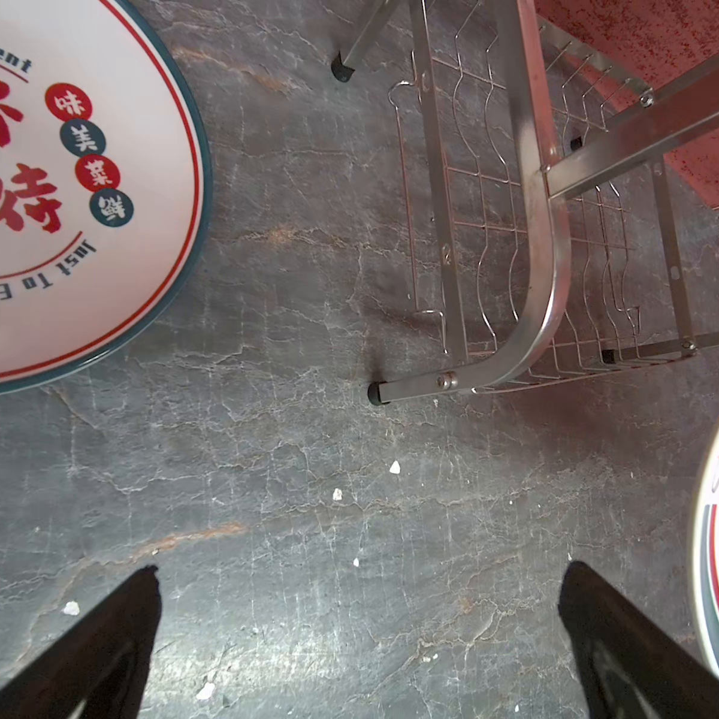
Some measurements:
Expressed in the hand's own frame, the displacement to the top plate located at (0, 153) is 16.1 cm to the left, 8.2 cm up and 13.7 cm forward.
